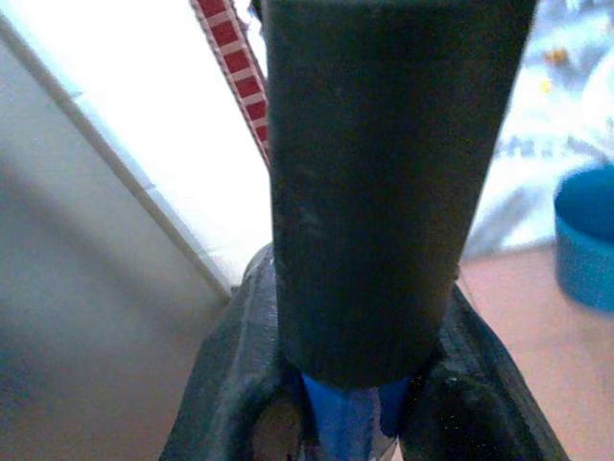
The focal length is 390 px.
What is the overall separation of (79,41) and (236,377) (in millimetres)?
817

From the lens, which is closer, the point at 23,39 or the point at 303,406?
the point at 303,406

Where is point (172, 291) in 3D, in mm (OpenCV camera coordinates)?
(-299, 146, 853)

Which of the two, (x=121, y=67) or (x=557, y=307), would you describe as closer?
(x=121, y=67)

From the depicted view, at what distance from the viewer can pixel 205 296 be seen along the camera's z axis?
971 millimetres

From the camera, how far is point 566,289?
0.890 m

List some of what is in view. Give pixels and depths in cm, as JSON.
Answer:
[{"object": "blue handle", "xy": [346, 408], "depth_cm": 6.1}]

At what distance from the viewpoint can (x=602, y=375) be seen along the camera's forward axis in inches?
31.29

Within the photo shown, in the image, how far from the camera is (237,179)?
873 millimetres

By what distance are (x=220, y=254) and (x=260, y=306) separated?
1.003 meters

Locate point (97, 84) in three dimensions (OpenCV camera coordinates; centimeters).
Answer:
(-40.3, -26.8, 73.8)

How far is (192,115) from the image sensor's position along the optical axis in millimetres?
773

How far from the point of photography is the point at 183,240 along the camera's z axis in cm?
101.1

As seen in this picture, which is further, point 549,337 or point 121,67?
point 549,337

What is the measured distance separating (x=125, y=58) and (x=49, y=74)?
0.157 m

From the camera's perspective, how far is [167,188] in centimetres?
90.0

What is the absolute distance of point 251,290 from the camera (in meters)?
0.069

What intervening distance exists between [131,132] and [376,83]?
86.1 centimetres
